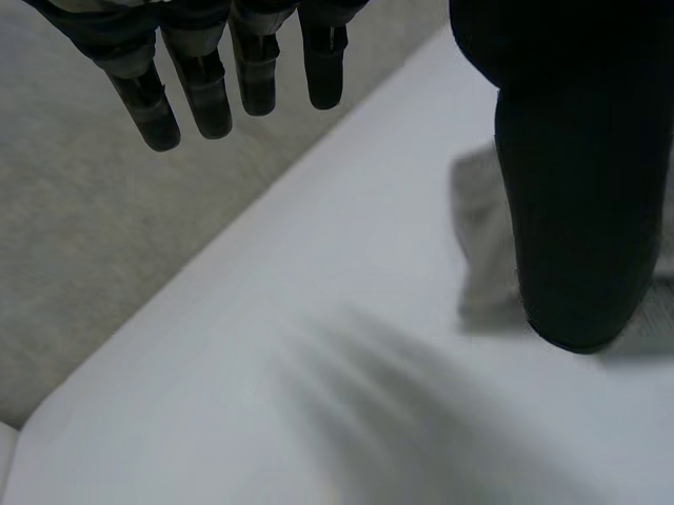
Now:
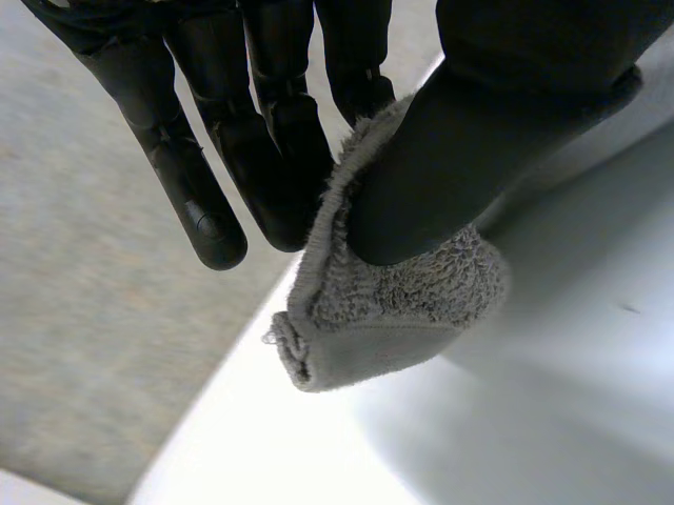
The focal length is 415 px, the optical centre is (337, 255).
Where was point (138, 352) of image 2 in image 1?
[58, 291]
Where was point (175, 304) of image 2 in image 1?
[100, 254]
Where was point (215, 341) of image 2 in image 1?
[133, 292]
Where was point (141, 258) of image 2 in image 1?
[74, 207]
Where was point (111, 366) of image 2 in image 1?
[29, 299]
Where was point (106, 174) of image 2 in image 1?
[51, 122]
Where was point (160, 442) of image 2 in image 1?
[67, 372]
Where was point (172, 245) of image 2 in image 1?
[106, 200]
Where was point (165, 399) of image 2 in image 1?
[78, 335]
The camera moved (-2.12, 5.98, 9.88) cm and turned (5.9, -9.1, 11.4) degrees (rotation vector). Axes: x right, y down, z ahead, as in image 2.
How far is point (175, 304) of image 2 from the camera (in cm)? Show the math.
Same point in image 1: (100, 254)
Lens distortion: small
Corrected for the turn = (100, 254) rotated by (-5.9, 9.1, -11.4) degrees = (187, 333)
Shift in y = 333 - 304 = 29 px
Pixels from centre = 333 - 255 = 78 px
Depth = (focal length × move down - pixels from centre × move ahead) / shift = (415 × 5.98 - 78 × 9.88) / 29 = (2481.7 - 770.64) / 29 = 1711.06 / 29 = 59.0 cm
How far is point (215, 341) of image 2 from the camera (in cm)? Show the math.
Same point in image 1: (133, 292)
Lens distortion: small
Corrected for the turn = (133, 292) rotated by (-5.9, 9.1, -11.4) degrees = (221, 364)
Shift in y = 364 - 341 = 23 px
Pixels from centre = 364 - 255 = 109 px
Depth = (focal length × move down - pixels from centre × move ahead) / shift = (415 × 5.98 - 109 × 9.88) / 23 = (2481.7 - 1076.92) / 23 = 1404.78 / 23 = 61.1 cm
